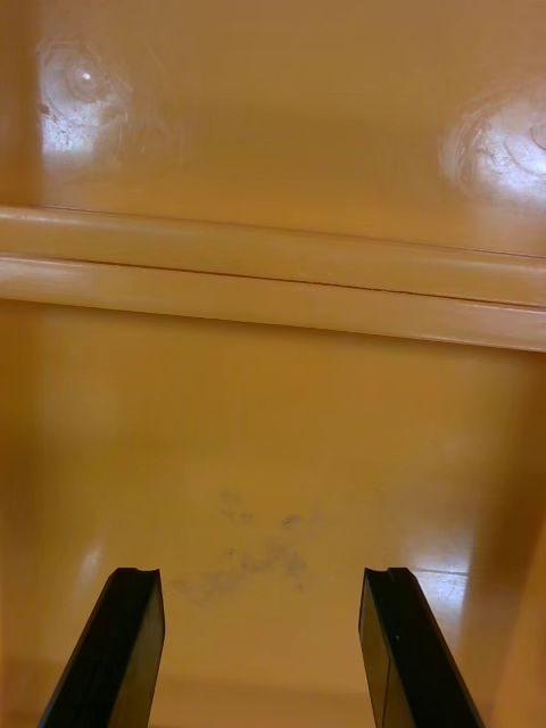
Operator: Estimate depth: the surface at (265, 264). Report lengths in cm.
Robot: 15.1
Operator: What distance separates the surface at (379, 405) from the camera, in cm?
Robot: 22.8
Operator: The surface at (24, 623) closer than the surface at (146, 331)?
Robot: no
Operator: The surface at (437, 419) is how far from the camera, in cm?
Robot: 23.0
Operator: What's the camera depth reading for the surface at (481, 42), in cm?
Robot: 18.9
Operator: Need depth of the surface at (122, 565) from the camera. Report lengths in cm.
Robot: 25.4
